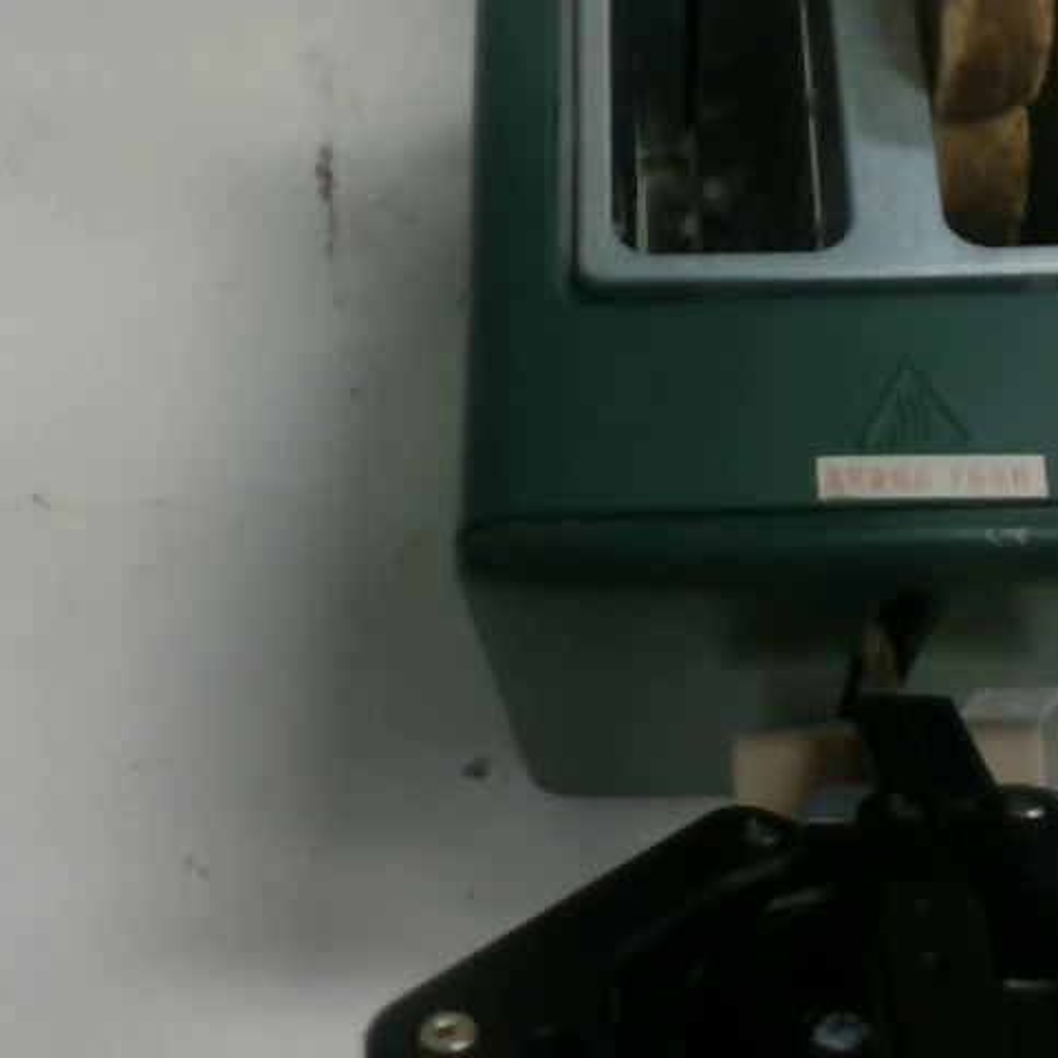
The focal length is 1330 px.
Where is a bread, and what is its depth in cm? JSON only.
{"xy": [997, 42], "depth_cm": 18.7}
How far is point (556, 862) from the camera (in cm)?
30.6
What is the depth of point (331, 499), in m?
0.340
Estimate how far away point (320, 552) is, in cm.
33.5
